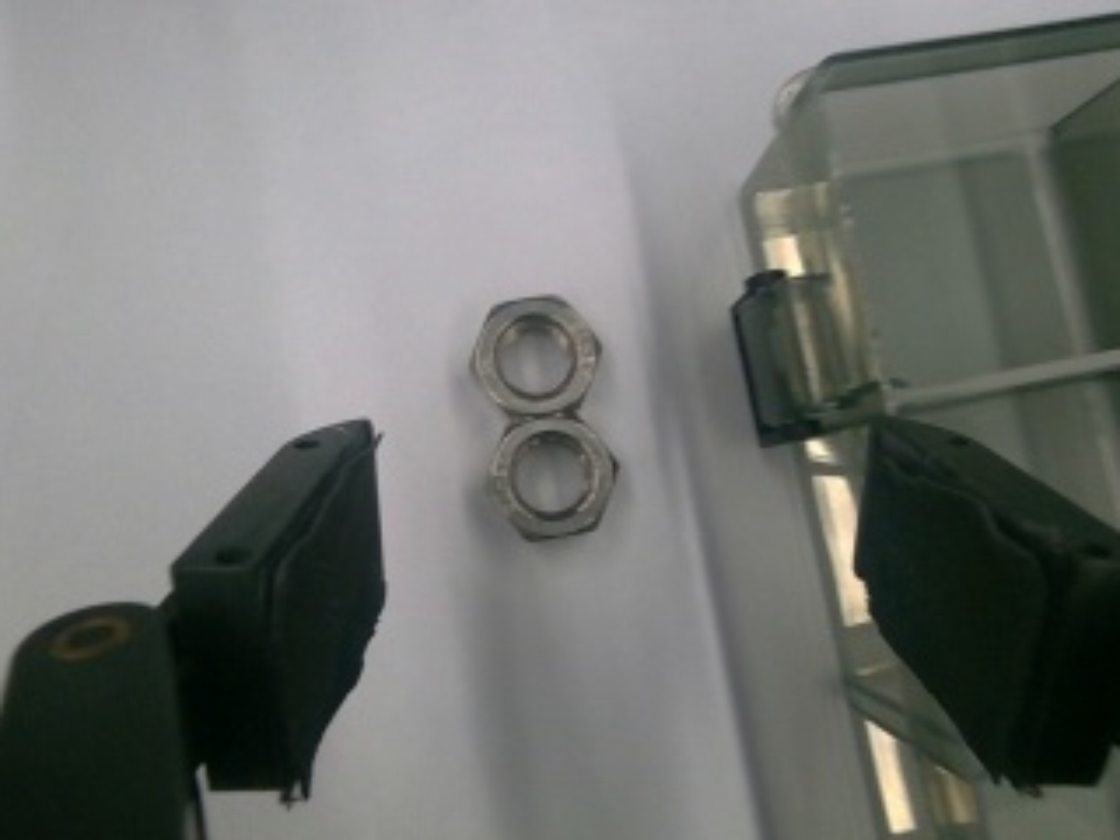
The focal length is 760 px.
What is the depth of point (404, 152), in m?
0.15
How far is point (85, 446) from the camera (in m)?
0.14
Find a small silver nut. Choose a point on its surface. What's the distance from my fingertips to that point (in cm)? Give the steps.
Where the fingertips would meet: at (612, 463), depth ≈ 11.2 cm
Small silver nut: at (540, 523), depth ≈ 13.1 cm
Ahead = object depth − fingertip depth = 13.1 − 11.2 = 1.9 cm
Right of the fingertips ≈ -1.1 cm
Down from the fingertips ≈ 1.1 cm
Total distance = √(ahead² + right² + down²) = √(1.9² + (-1.1)² + 1.1²) = 2.5 cm
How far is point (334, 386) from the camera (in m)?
0.14
